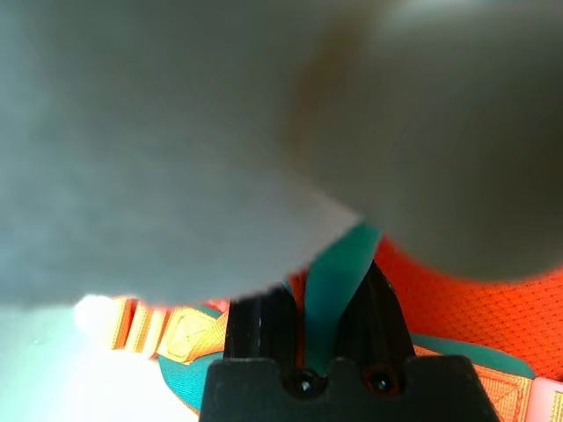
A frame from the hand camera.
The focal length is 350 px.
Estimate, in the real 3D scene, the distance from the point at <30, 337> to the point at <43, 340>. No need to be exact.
1 centimetre
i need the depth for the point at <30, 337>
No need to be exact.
22 centimetres
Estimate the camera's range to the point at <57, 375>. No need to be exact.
20 centimetres
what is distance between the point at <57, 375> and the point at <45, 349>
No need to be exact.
2 centimetres
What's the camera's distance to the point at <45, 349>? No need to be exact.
21 centimetres
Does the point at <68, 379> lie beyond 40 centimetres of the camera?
No
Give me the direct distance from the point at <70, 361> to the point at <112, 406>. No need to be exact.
4 centimetres
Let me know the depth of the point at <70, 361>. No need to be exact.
21 centimetres
